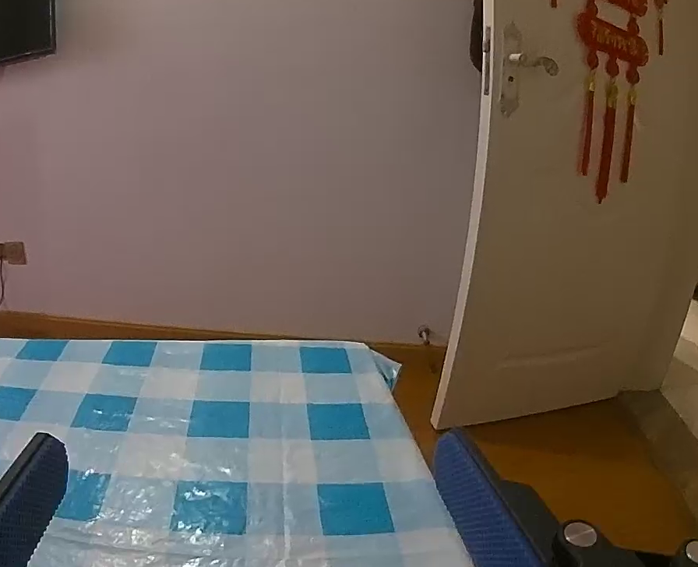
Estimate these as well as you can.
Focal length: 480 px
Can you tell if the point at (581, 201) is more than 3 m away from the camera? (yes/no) no
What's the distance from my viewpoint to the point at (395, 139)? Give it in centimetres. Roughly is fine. 141 cm
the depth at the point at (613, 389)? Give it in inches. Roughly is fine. 60 in
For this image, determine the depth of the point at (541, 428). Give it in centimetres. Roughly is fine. 143 cm
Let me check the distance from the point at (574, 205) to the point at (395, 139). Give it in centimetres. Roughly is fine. 57 cm
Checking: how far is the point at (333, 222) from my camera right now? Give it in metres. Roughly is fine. 1.51 m
